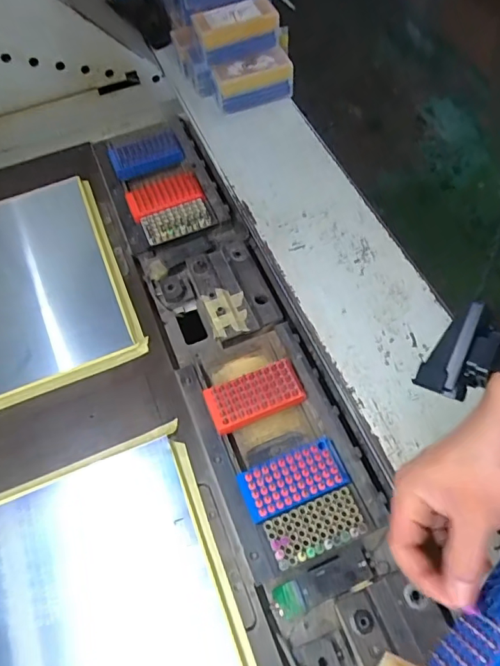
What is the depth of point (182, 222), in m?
0.725
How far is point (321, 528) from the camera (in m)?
0.511
